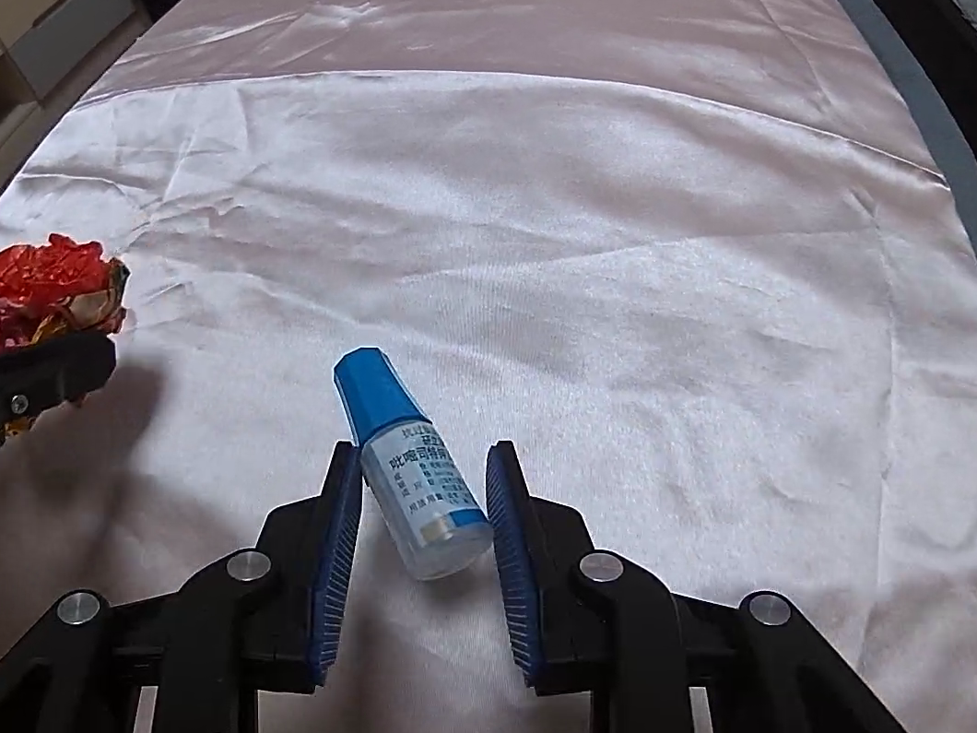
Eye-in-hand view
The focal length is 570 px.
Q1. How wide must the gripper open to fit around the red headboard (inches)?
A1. I can't tell, because I don't see any red headboard.

